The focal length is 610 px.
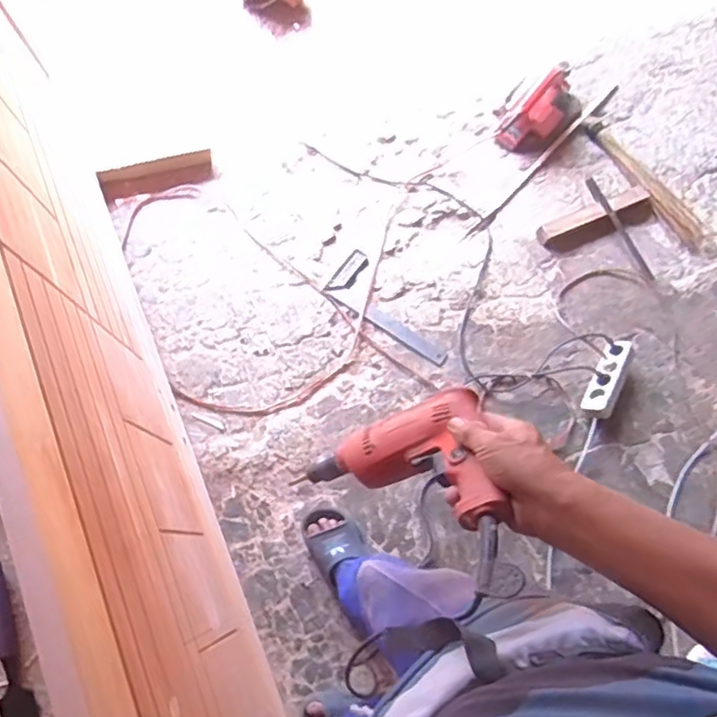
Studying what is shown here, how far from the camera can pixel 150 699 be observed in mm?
643

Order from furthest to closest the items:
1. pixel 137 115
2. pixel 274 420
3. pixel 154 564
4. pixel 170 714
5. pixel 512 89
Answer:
pixel 512 89 > pixel 137 115 > pixel 274 420 > pixel 154 564 > pixel 170 714

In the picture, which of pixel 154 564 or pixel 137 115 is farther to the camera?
pixel 137 115

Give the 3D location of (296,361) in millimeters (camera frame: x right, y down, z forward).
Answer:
(-157, 11, 1497)

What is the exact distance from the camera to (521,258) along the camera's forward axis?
168.8cm

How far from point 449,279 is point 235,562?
34.86 inches

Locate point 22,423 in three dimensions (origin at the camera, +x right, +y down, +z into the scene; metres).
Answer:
(-0.359, 0.068, 0.611)

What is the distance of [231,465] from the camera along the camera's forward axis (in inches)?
53.86

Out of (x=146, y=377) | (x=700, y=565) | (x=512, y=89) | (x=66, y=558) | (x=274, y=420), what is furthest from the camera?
(x=512, y=89)

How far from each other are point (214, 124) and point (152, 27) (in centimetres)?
37.4

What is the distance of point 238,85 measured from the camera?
176.5cm

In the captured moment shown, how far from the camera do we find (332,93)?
179.7cm

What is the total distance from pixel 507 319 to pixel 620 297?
0.989 ft

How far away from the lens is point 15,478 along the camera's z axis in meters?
0.573

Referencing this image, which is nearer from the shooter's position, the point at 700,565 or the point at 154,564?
the point at 700,565

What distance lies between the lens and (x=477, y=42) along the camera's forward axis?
1.952 meters

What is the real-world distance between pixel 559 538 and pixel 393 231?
1.260m

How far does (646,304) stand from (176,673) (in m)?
1.428

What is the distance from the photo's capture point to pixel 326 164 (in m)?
1.728

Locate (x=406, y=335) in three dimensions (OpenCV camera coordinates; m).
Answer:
(0.109, -0.049, 1.552)

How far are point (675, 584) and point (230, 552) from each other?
1025 mm

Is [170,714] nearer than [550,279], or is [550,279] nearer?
[170,714]

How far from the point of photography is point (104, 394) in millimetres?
934
